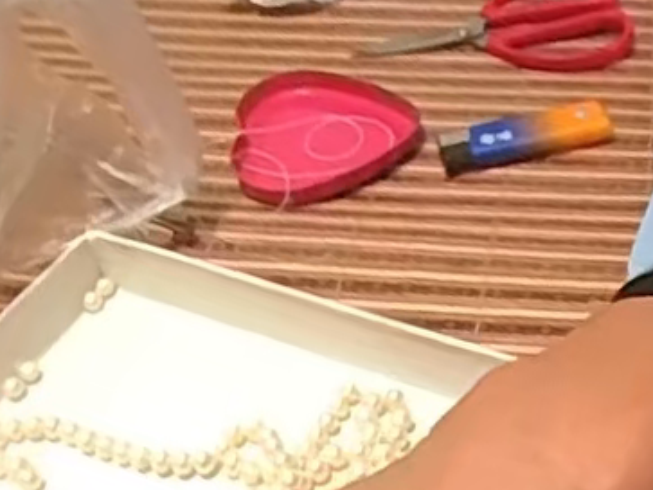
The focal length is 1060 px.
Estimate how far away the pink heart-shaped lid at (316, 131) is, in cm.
53.0
